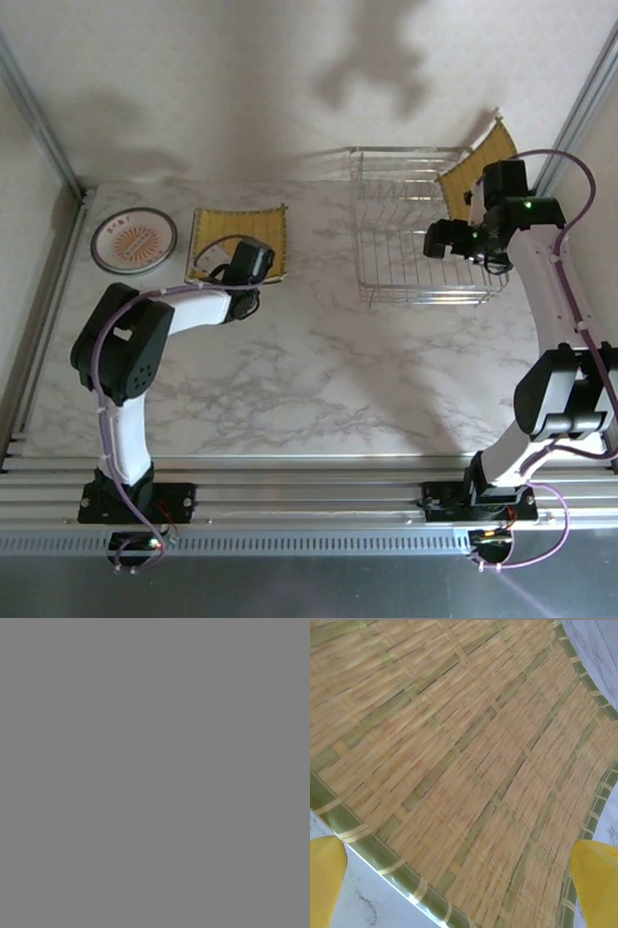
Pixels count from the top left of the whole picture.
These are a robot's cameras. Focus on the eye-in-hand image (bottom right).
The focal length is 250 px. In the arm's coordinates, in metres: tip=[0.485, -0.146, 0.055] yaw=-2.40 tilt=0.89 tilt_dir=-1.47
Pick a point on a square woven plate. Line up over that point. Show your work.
Square woven plate: at (463, 748)
Going straight down, the gripper lands at: (436, 846)
Offset right in the picture: about 0.017 m
Offset up in the picture: about 0.047 m
Picture right, in the arm's axes = (cos(yaw), sin(yaw)) = (cos(-2.40), sin(-2.40)) = (-0.737, -0.675)
Picture up, in the arm's axes = (-sin(yaw), cos(yaw)) = (0.675, -0.737)
Move = offset right * picture right + offset up * picture up = 0.017 * (-0.737, -0.675) + 0.047 * (0.675, -0.737) = (0.019, -0.046) m
New position = tip + move = (0.485, -0.146) + (0.019, -0.046) = (0.504, -0.192) m
Length of the move = sqrt(0.019^2 + (-0.046)^2) = 0.050 m
Lined up already (within 0.02 m)? 0.050 >= 0.02, so no
